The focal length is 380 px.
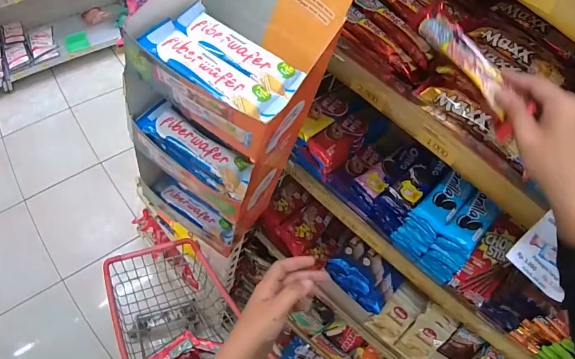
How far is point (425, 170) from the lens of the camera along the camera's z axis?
21.37 inches

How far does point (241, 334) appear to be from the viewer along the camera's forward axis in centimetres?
34.3

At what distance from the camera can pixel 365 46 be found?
1.375 feet

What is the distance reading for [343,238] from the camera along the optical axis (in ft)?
2.479

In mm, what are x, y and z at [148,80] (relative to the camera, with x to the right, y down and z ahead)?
(-117, -78, 294)

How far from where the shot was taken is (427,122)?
0.404 m

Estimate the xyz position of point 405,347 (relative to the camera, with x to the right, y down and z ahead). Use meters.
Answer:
(0.218, 0.338, 0.666)

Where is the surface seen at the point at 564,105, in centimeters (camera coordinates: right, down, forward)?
(20.2, -4.6, 22.0)

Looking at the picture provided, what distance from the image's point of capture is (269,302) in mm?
364

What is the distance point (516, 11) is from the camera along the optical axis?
39.0 cm

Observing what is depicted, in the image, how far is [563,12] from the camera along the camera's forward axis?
242mm

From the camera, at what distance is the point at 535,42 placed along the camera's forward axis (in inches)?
14.77
